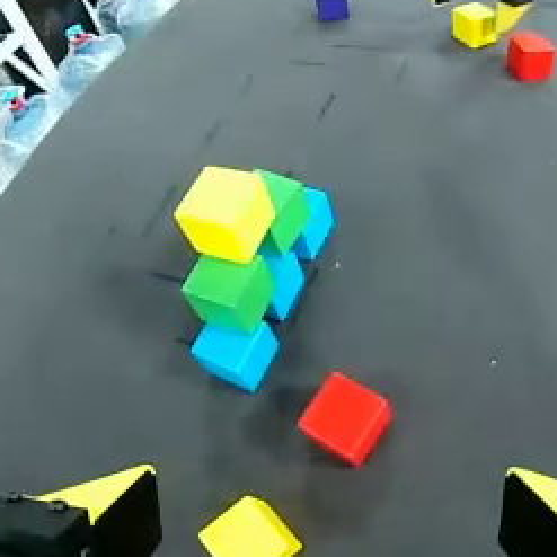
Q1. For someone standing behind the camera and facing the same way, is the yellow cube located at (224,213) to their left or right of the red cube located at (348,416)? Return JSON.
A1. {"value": "left"}

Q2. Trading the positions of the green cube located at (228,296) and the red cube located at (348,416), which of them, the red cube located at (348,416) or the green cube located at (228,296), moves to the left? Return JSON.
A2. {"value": "the red cube"}

